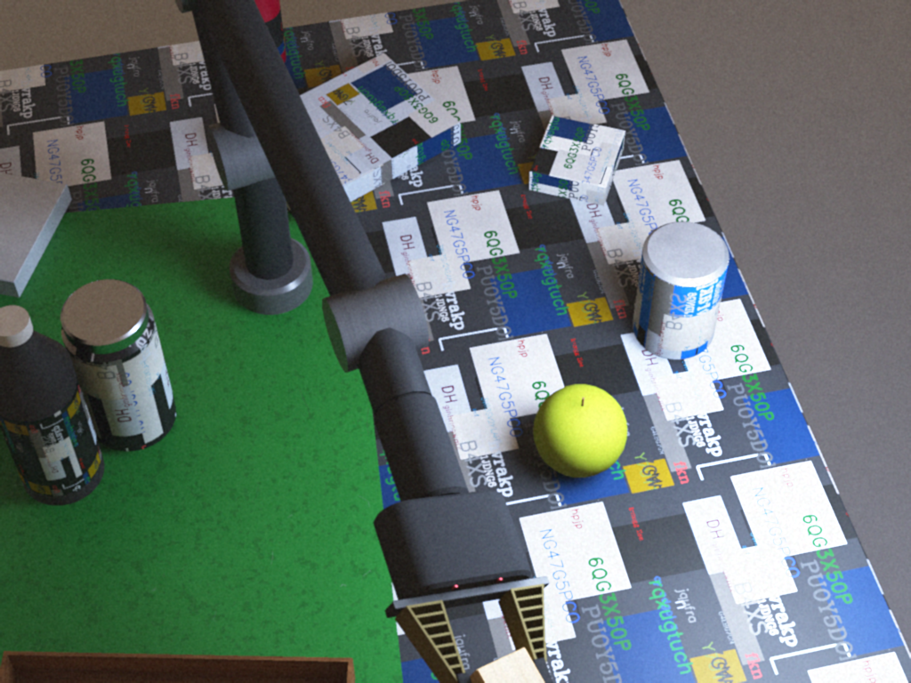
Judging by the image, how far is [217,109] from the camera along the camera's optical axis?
130.5 cm

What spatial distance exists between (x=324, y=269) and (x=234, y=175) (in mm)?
207

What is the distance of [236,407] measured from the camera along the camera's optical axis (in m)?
1.39

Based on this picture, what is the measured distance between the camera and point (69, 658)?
3.954 feet

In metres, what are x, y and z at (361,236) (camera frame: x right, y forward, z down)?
(-0.068, 1.149, -0.077)

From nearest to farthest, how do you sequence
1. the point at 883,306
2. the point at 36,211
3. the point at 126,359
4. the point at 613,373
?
the point at 126,359 < the point at 613,373 < the point at 36,211 < the point at 883,306

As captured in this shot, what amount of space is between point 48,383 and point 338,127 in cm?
47.0

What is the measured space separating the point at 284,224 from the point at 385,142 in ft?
0.66

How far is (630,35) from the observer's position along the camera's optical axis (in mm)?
1692

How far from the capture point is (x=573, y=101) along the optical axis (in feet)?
5.34

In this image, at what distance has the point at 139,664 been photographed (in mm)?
1211

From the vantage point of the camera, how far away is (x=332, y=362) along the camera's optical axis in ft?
4.65

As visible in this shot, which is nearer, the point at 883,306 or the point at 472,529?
the point at 472,529

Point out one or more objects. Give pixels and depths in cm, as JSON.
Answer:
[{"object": "jar", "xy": [118, 364], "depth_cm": 125.9}, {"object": "box", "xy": [576, 160], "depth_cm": 153.8}]

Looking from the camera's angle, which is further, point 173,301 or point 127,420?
point 173,301

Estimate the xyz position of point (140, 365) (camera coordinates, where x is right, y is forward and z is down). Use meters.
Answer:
(-0.254, 1.275, 0.019)

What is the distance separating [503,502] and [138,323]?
35.7cm

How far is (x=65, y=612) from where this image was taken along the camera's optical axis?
126.3 centimetres
